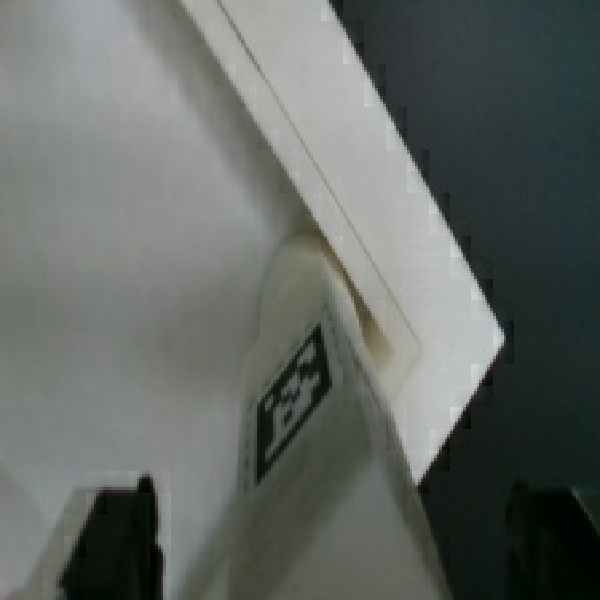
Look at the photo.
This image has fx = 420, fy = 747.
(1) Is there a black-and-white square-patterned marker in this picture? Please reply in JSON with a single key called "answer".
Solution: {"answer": "yes"}
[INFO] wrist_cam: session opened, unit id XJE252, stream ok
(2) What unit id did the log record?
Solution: The log recorded the unit id XJE252.
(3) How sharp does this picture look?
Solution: It looks soft and a bit blurry, with blocky compression marks along some edges.
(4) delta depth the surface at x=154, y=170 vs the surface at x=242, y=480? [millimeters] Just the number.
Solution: 53
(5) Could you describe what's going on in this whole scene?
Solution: A pale object with a rounded end and a printed marker on its side sits against the raised edge of a white, flat piece. The corner of that white piece points toward a dark background on the right. Dark, blurry shapes that look like gripper fingers show at the lower left and lower right.
